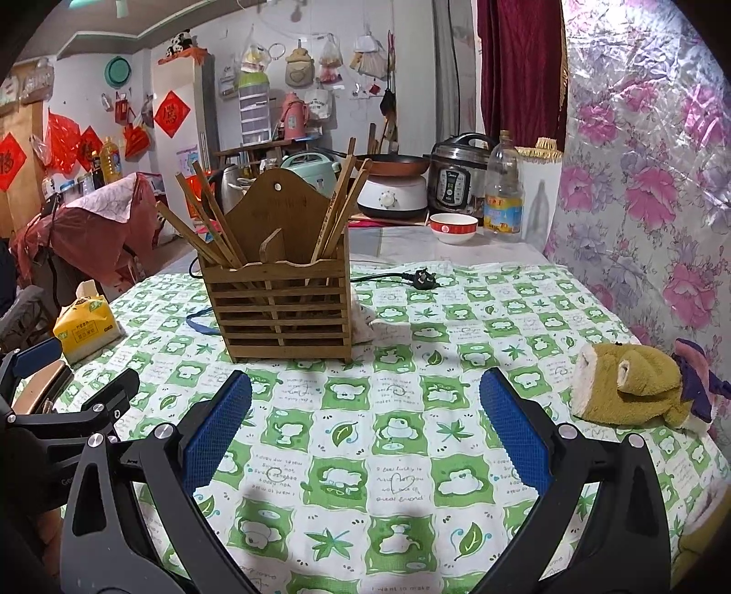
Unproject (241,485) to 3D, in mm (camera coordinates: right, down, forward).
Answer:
(-93, 144, 158)

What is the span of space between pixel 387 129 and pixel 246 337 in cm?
221.5

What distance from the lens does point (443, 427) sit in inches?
8.13

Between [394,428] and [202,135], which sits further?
[202,135]

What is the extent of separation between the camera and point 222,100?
1822 mm

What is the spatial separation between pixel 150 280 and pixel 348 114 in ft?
6.83

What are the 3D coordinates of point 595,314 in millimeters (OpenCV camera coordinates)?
(353, 33, 326)

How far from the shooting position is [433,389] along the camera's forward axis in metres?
0.25

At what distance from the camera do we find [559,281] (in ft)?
1.38

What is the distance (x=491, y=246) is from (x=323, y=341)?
1.658 feet

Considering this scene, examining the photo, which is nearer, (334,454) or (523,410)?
(523,410)

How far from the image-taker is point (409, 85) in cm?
168.7

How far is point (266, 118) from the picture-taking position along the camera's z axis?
170.9 cm

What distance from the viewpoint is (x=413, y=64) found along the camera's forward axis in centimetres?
158.7

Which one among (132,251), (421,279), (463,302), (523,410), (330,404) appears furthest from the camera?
(132,251)

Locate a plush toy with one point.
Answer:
(635, 389)

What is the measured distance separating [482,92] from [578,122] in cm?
54.7

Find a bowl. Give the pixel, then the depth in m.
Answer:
[453,227], 0.611 m

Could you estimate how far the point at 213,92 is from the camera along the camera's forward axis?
176.0 cm
